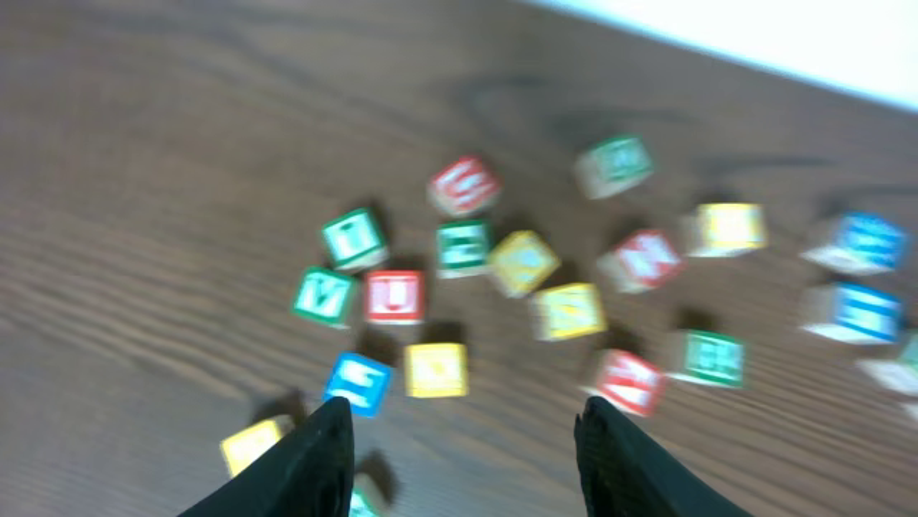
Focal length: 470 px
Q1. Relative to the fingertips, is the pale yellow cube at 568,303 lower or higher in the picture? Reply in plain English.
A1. In the picture, the pale yellow cube at 568,303 appears higher than the fingertips.

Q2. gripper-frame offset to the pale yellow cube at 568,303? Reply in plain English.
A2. Measured from the fingertips in the gripper's own frame, the pale yellow cube at 568,303 lies 6.5 cm right, 7.8 cm down and 17.4 cm forward.

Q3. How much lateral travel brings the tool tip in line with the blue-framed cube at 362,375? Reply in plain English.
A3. To line the gripper up with the blue-framed cube at 362,375, it needs to move 5.8 cm left.

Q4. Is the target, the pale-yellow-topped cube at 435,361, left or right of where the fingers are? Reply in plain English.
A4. From the hand's current position, the pale-yellow-topped cube at 435,361 is to the left.

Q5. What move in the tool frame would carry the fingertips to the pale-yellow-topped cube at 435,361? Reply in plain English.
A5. The TCP reaches the pale-yellow-topped cube at 435,361 after a tool-frame translation of 1.6 cm left, 10.3 cm down and 14.9 cm forward.

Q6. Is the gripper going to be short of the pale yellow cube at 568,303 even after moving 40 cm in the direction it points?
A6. No.

